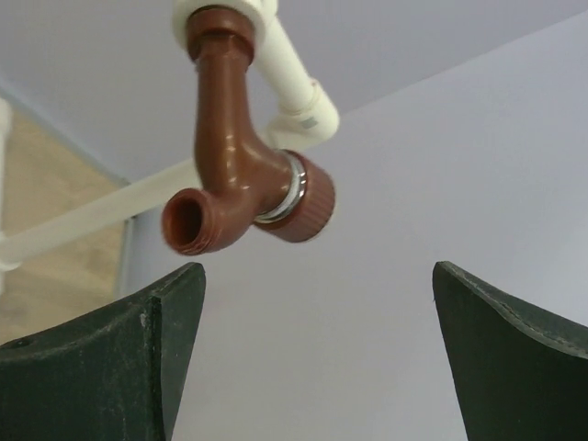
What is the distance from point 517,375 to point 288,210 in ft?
0.346

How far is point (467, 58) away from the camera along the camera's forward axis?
605 mm

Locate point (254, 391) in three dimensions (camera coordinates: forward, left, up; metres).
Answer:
(0.487, 0.047, -0.210)

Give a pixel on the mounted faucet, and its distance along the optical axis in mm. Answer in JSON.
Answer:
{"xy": [239, 175], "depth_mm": 143}

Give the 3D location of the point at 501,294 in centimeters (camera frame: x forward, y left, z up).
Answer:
(10.3, -5.6, -2.0)

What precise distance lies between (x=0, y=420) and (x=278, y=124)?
0.832 ft

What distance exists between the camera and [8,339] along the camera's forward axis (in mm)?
425

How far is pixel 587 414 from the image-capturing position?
5.9cm

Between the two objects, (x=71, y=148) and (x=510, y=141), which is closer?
(x=510, y=141)

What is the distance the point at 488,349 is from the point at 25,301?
0.501 metres

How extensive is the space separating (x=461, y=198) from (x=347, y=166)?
18.0 centimetres

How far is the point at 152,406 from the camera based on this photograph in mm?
105

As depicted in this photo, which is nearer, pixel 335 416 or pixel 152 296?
pixel 152 296

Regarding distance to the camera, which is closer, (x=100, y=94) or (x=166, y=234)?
(x=166, y=234)

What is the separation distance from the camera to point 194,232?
12.6 centimetres

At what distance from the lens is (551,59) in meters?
0.547

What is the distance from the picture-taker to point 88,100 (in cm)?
57.5

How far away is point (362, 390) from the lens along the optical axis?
0.437m
